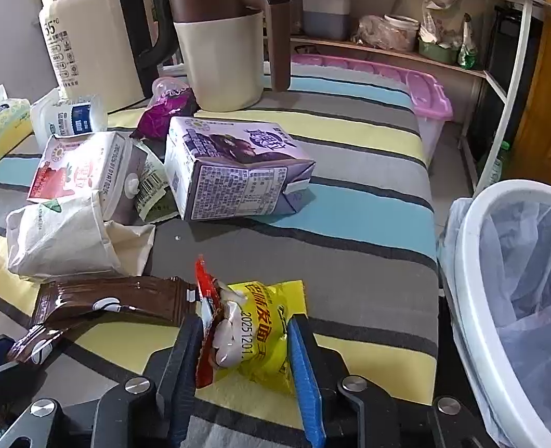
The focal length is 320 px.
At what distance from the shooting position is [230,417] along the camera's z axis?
0.109 meters

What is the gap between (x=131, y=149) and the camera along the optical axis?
0.177 metres

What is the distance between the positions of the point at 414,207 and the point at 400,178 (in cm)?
3.1

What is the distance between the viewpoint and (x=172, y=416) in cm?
6.5

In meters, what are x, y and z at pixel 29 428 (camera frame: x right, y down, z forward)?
(-0.057, 0.048, 0.046)

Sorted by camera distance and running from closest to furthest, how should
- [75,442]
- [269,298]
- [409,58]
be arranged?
[75,442], [269,298], [409,58]

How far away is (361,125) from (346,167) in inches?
2.86

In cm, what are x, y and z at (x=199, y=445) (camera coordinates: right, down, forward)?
(-2.8, 8.6, 10.0)

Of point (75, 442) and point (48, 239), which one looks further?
point (48, 239)

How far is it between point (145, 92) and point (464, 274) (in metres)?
0.375

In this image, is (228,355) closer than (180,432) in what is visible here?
No

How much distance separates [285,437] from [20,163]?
1.206 feet

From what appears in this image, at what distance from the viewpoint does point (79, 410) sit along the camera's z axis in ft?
0.204

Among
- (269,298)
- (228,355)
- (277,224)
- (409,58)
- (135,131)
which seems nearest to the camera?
(228,355)

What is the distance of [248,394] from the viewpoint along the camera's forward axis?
0.383 ft

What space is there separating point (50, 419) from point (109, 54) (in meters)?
0.362

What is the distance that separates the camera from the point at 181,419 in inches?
2.69

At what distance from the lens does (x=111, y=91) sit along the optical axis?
1.039ft

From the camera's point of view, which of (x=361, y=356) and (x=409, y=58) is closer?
(x=361, y=356)

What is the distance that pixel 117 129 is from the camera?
11.52 inches

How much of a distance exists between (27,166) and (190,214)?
0.820 feet

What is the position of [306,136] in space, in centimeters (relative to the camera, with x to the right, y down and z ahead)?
(2.6, -7.2, 25.7)

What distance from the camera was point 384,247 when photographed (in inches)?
6.78
